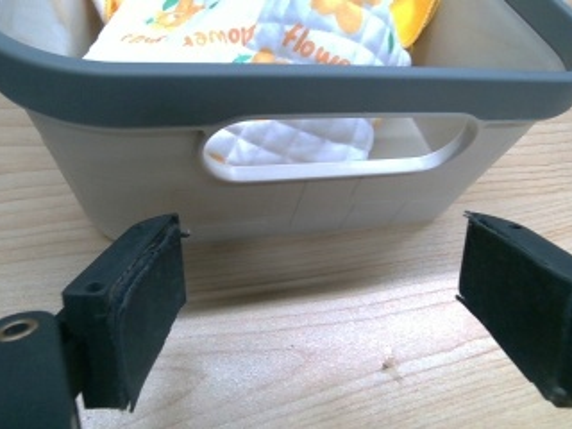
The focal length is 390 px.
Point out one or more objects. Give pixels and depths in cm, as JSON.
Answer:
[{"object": "cloth", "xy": [261, 34], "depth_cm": 14.9}]

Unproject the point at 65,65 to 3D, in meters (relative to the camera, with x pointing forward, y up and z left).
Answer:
(0.078, 0.030, 0.045)

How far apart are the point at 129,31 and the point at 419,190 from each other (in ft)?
0.477

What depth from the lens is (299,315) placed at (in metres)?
0.152

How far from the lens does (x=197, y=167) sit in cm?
11.2

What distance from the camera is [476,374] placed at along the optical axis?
0.151 metres

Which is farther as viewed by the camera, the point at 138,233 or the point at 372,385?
the point at 372,385

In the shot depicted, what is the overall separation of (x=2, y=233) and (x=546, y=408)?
0.221m

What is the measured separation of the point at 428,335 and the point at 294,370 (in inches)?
2.28

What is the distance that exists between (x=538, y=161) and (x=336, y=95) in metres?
0.197

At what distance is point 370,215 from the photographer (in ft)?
0.537

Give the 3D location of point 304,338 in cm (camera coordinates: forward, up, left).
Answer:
(14.7, -4.7, -0.7)

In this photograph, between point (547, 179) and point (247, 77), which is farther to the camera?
point (547, 179)

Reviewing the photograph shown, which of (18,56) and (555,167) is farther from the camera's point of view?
(555,167)

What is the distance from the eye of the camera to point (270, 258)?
165mm

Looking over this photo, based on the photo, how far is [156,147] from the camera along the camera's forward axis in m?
0.102

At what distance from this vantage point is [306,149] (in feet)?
0.474

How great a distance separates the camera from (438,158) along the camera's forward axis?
13.6 cm
